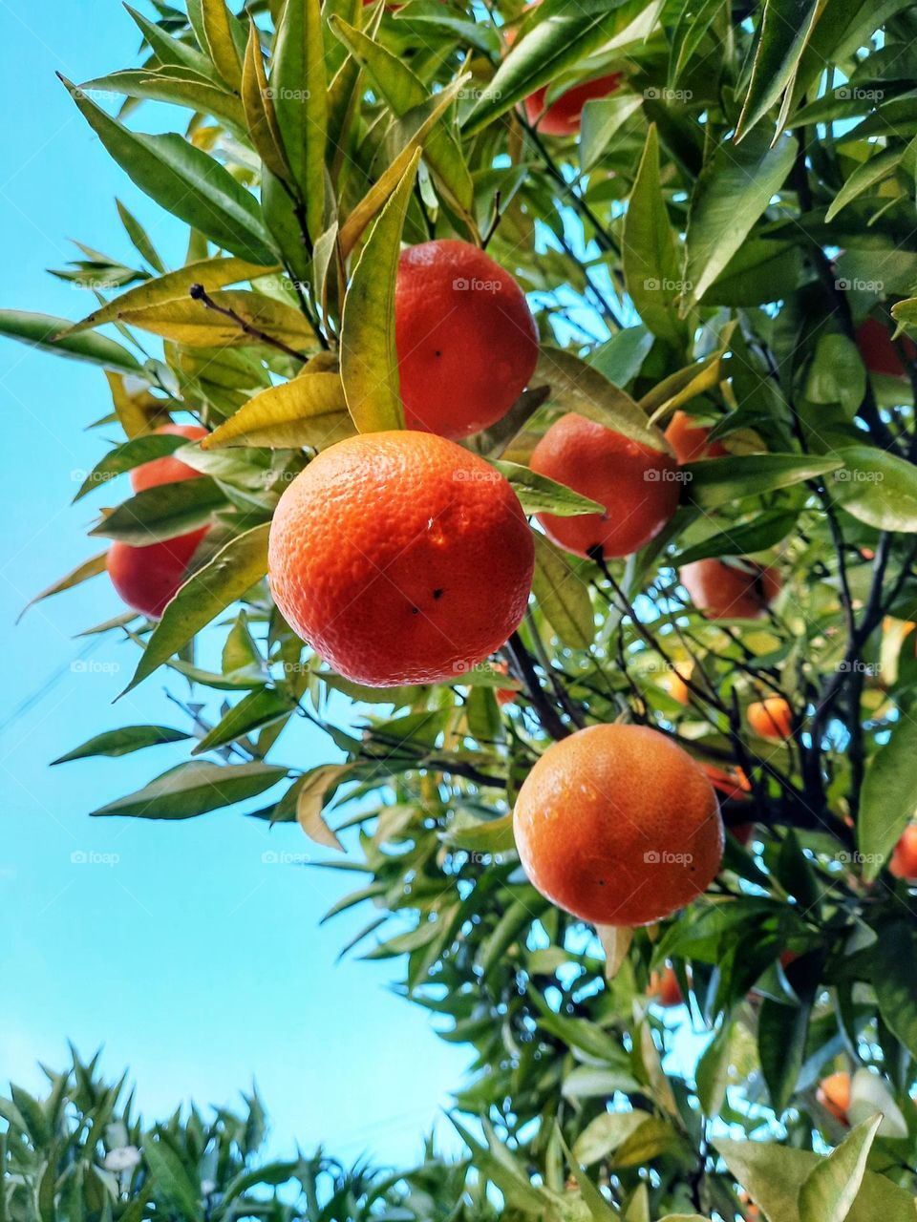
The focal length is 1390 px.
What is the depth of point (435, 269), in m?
0.346
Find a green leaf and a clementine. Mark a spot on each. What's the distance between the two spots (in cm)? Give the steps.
Green leaf: at (375, 321), depth: about 29.9 cm
Clementine: at (400, 558), depth: about 29.2 cm
Offset across the image: about 5.2 cm
Depth offset = 29.9 - 29.2 = 0.7 cm
Distance = sqrt(offset across the image^2 + depth offset^2) = sqrt(5.2^2 + 0.7^2) = 5.2 cm
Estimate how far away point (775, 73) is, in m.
0.291
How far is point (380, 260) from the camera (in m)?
0.288
